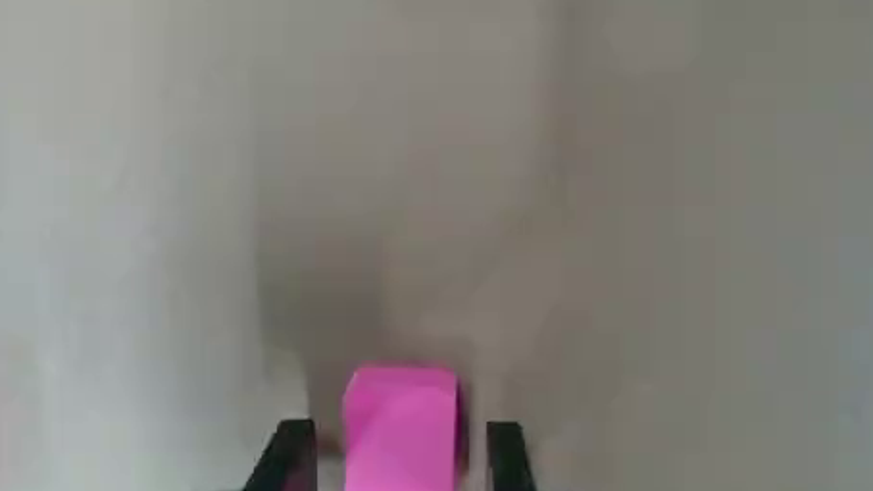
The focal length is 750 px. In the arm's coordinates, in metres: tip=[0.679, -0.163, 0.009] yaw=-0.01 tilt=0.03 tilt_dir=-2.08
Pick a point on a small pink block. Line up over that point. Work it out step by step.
Small pink block: pixel (402, 409)
Going straight down, the gripper lands at: (402, 458)
Gap right in the picture ~ 0.001 m
Gap up in the picture ~ 0.011 m
Picture right, in the arm's axes = (cos(yaw), sin(yaw)) = (cos(-0.01), sin(-0.01)) = (1.000, -0.010)
Picture up, in the arm's axes = (-sin(yaw), cos(yaw)) = (0.010, 1.000)
Move = gap right * picture right + gap up * picture up = 0.001 * (1.000, -0.010) + 0.011 * (0.010, 1.000) = (0.001, 0.011) m
New position = tip + move = (0.679, -0.163) + (0.001, 0.011) = (0.680, -0.152) m
Distance to move = sqrt(0.001**2 + 0.011**2) = 0.011 m
Lined up before moving (within 0.02 m)? 0.011 < 0.02, so yes
